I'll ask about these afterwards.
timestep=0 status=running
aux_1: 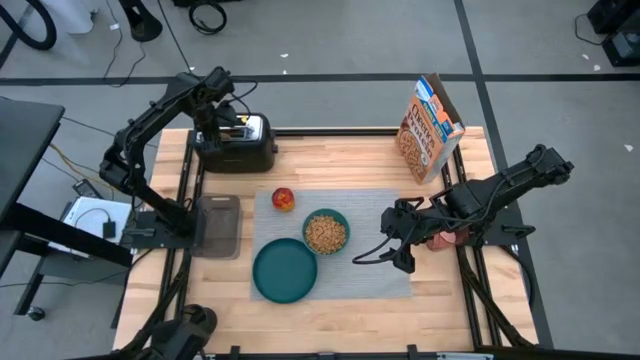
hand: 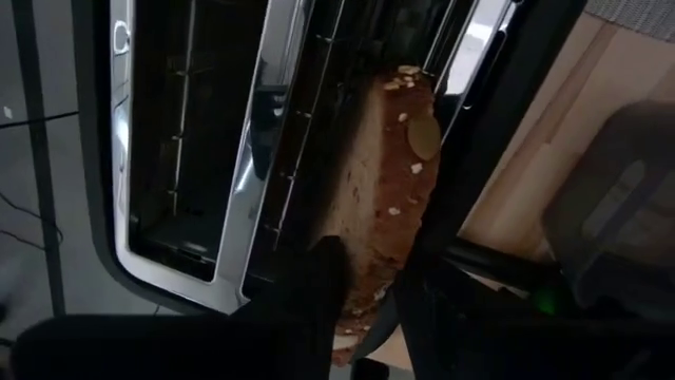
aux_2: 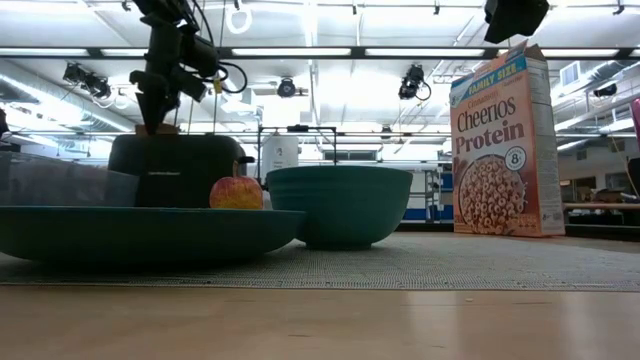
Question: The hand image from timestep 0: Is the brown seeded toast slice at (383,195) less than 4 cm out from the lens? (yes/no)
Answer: No

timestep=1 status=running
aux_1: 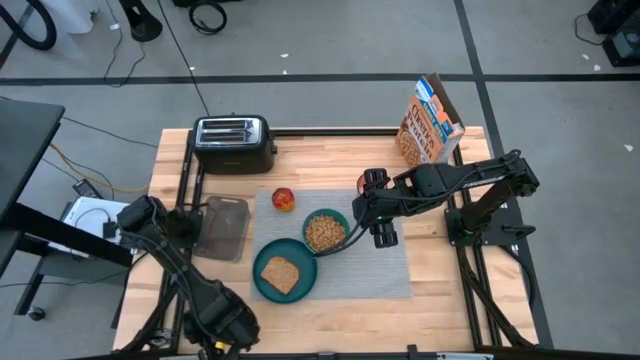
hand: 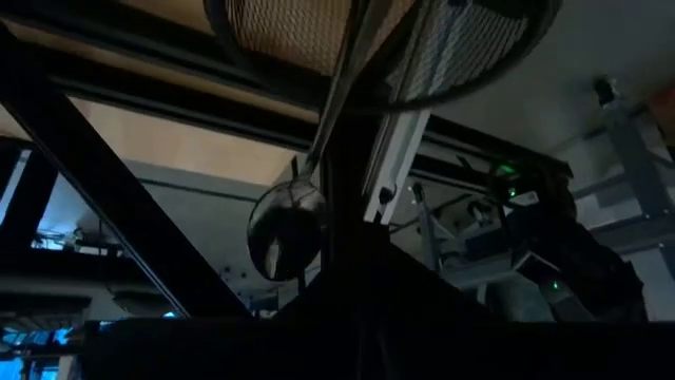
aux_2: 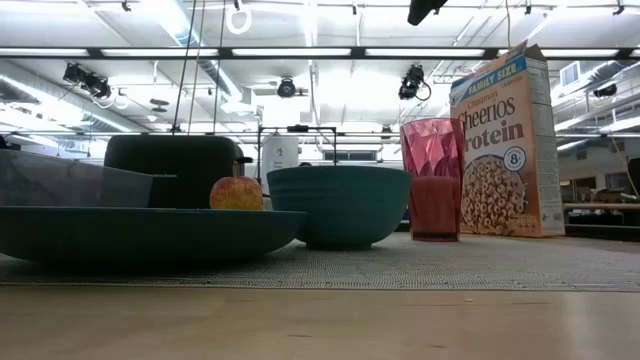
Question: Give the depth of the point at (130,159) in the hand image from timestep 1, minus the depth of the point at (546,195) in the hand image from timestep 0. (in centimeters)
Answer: 5.2

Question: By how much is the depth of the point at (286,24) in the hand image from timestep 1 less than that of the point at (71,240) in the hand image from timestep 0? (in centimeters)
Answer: 112.2

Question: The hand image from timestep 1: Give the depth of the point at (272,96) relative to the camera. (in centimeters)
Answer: 24.2

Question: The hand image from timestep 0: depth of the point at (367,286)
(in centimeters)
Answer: 8.7

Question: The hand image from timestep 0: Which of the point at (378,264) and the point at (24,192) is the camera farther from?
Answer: point at (24,192)

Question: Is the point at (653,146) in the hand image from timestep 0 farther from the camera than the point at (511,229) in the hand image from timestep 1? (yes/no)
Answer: No

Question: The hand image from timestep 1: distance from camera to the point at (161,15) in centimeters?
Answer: 19.6

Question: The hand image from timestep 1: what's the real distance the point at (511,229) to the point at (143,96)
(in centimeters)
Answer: 37.4

